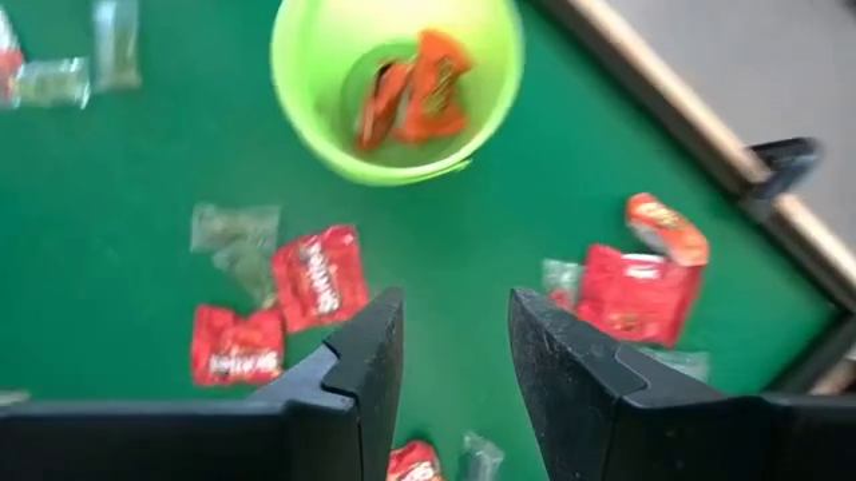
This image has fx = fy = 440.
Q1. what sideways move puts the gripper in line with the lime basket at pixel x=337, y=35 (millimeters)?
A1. 74 mm to the left

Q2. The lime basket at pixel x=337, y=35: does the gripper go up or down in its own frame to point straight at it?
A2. up

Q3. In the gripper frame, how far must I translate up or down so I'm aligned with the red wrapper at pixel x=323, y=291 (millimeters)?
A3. 118 mm down

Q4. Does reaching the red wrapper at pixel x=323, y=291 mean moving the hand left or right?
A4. left

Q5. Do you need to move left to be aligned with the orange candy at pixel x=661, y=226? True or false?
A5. false

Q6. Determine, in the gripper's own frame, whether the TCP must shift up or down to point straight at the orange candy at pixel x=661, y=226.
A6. down

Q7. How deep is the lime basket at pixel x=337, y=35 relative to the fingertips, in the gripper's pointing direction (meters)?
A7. 0.253 m

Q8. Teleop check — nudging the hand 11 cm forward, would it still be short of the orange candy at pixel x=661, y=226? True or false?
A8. true

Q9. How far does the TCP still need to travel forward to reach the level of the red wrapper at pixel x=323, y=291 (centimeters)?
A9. 23.4 cm

